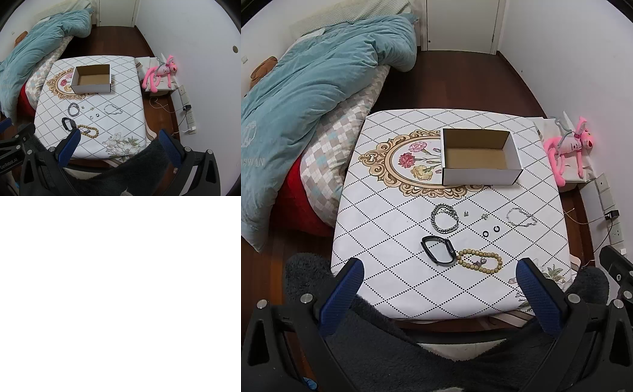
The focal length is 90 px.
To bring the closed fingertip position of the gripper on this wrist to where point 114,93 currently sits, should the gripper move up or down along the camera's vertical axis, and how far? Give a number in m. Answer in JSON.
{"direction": "up", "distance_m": 0.078}

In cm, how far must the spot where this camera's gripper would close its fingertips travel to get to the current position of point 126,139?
26.0

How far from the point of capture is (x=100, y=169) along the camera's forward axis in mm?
329

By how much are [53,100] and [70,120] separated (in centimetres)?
15.9

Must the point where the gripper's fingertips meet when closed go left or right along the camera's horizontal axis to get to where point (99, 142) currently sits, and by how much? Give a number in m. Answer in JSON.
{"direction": "left", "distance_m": 0.085}

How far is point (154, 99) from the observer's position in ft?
3.129

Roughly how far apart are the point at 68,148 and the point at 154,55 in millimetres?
1436

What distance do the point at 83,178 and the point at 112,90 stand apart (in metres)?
0.437

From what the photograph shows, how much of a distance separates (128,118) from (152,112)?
1.892 feet

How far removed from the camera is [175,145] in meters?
0.070

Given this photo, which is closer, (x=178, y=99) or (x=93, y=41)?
(x=178, y=99)

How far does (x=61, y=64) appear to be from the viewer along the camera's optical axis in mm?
497

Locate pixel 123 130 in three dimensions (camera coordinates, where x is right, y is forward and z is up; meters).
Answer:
(0.015, 0.375, -0.116)

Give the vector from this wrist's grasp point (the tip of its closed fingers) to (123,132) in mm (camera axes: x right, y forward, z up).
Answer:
(12, 240, -89)

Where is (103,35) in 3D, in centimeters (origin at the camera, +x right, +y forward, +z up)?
(-32.9, 146.8, 132.8)

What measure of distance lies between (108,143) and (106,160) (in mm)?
108

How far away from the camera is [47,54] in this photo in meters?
0.483

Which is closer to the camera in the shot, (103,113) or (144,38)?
(103,113)

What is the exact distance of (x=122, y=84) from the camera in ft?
1.526

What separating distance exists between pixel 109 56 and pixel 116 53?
0.794 m

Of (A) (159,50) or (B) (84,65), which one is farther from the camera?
(A) (159,50)

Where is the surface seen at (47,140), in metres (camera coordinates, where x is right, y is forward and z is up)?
(-0.340, 0.311, -0.177)

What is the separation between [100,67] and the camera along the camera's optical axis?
43.8 cm

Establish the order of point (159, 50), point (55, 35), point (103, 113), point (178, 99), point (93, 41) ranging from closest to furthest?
point (103, 113), point (55, 35), point (178, 99), point (159, 50), point (93, 41)

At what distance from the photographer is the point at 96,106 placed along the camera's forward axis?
1.331 ft

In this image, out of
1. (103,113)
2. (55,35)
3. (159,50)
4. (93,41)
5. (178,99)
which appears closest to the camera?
(103,113)

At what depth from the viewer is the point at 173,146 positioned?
0.072 meters
